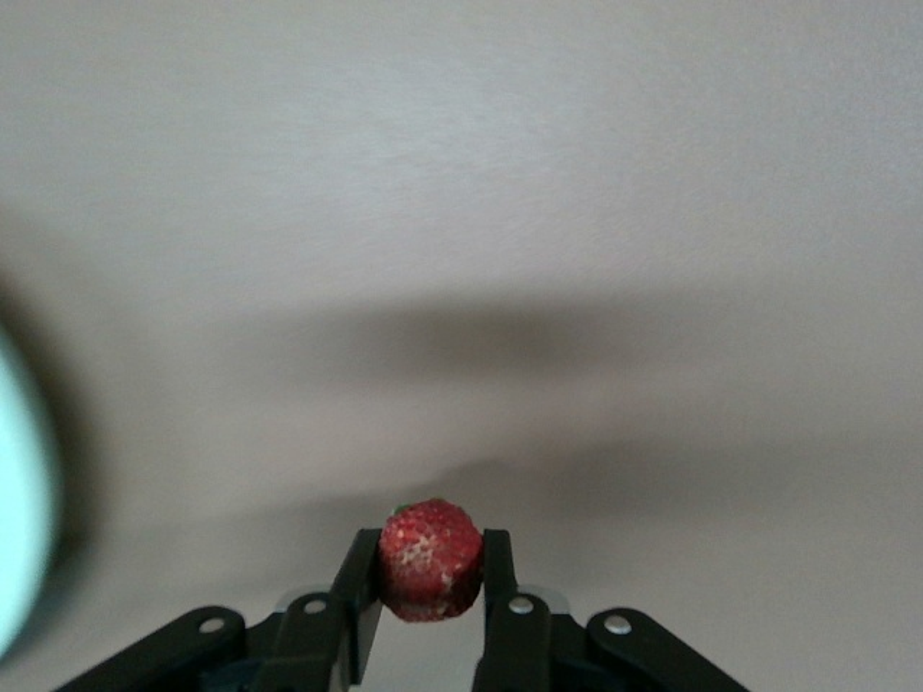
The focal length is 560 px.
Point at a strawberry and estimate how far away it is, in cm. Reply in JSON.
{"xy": [430, 547], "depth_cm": 13.6}
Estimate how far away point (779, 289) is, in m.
0.186
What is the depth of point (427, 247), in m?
0.183
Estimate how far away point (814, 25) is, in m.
0.170
